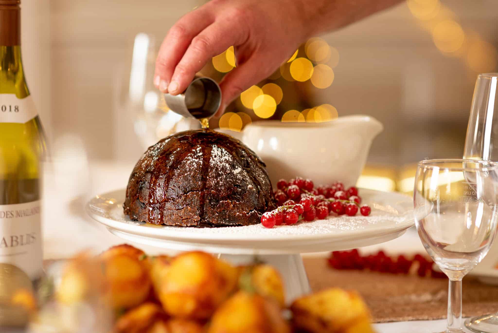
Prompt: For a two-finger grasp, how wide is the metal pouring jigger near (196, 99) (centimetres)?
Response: approx. 4.1 cm

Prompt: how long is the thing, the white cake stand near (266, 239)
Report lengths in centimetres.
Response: approx. 26.6 cm

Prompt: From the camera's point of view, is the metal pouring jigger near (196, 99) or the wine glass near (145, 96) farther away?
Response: the wine glass

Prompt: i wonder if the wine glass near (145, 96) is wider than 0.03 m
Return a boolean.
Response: true

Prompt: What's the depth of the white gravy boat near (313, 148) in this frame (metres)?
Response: approx. 0.860 m

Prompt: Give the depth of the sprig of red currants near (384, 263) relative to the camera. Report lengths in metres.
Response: approx. 0.845 m

